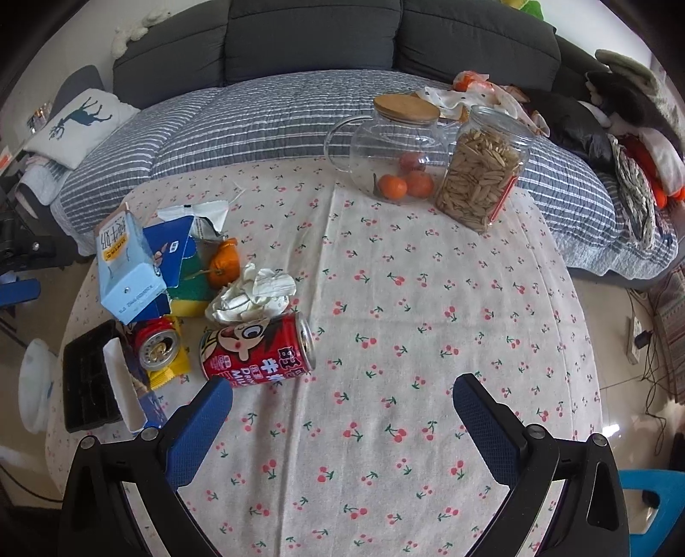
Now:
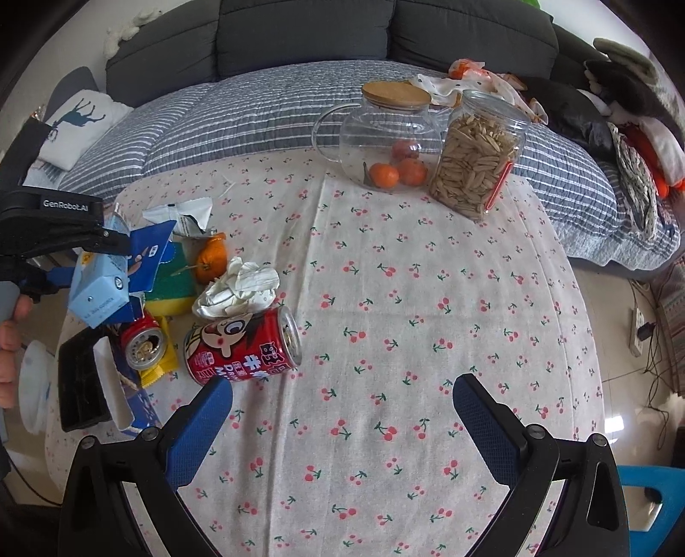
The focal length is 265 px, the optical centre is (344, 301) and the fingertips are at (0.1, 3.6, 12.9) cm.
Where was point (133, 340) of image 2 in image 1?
[148, 341]
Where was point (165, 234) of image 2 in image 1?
[184, 231]
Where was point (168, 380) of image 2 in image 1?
[178, 382]
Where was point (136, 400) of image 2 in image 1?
[147, 402]
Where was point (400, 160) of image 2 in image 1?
[408, 172]
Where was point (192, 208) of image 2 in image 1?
[208, 210]
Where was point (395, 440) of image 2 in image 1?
[404, 442]
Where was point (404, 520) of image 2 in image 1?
[413, 519]
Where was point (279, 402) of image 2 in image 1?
[293, 405]
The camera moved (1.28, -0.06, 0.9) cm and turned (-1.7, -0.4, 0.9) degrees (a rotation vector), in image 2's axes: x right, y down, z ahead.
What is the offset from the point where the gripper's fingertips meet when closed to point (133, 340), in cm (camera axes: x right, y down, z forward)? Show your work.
In image 1: (148, 341)
Lens distortion: too large to triangulate
Depth by eye ~ 16.8 cm
Right of the camera ~ -17.7 cm
Down from the camera ~ 3.3 cm
Offset = (right, down, depth) - fingertips = (-17.7, 3.3, 16.8) - (0.1, 3.6, 12.9) = (-17.8, -0.3, 3.9) cm
Between the fingers? no
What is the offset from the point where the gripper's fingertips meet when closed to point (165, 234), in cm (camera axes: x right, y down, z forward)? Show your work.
In image 1: (184, 231)
Lens distortion: too large to triangulate
Depth by eye ~ 18.9 cm
Right of the camera ~ -15.7 cm
Down from the camera ~ -5.9 cm
Offset = (right, down, depth) - fingertips = (-15.7, -5.9, 18.9) - (0.1, 3.6, 12.9) = (-15.8, -9.5, 6.0) cm
Between the fingers? no
